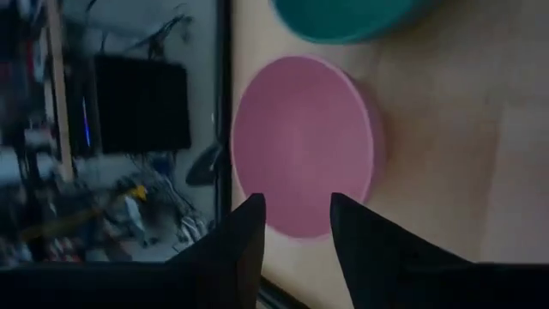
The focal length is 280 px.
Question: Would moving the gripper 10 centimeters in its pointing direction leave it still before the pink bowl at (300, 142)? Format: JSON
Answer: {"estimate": true}

